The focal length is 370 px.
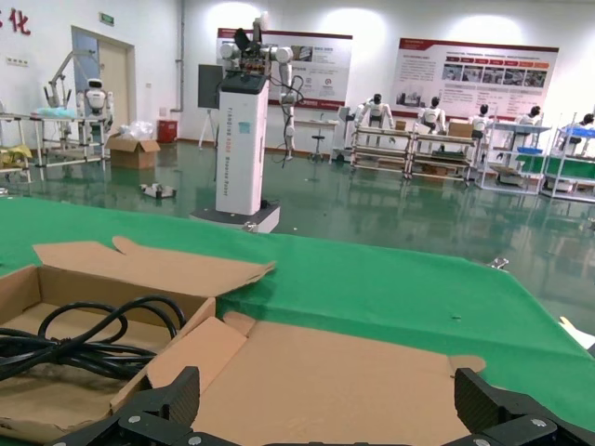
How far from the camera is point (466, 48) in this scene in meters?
6.119

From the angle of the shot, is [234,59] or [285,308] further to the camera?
[234,59]

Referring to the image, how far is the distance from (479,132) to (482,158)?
43.8cm

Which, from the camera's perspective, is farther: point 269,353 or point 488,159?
point 488,159

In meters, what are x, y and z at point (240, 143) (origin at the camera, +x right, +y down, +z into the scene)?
(-0.410, -0.566, 2.522)

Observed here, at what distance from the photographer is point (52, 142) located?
5141 millimetres

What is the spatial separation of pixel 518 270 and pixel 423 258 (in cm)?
267.4

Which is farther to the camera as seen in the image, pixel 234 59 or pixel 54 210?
pixel 234 59

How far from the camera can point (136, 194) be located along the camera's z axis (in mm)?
4052

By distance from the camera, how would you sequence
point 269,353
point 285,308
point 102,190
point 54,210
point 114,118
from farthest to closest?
point 114,118, point 102,190, point 54,210, point 285,308, point 269,353

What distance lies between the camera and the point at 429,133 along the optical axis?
6.295 metres

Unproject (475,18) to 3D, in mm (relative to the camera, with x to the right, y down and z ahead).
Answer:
(2935, -3458, 6007)

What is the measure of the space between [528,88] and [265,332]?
7258mm

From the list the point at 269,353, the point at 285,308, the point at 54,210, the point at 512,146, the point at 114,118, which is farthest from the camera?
the point at 114,118

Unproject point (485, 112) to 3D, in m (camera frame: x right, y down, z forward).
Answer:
(3.204, -1.936, 6.219)

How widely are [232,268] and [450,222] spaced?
3.840 m

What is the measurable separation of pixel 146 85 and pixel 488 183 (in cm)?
632.1

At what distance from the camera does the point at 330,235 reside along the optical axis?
3.308 m

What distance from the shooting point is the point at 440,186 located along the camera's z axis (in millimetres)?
5860

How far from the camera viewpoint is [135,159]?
17.572 feet

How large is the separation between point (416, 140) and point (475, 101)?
1243 millimetres

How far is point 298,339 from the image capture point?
0.440 m

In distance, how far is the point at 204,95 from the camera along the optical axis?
265.79 inches
